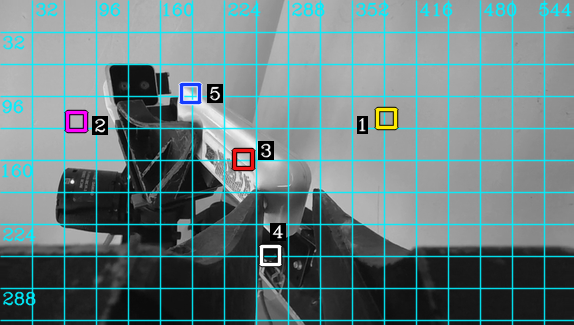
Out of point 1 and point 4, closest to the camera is point 1.
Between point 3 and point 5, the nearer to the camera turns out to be point 3.
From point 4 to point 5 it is 356 mm.
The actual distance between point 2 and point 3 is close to 592 mm.
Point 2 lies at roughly 581 mm from the camera.
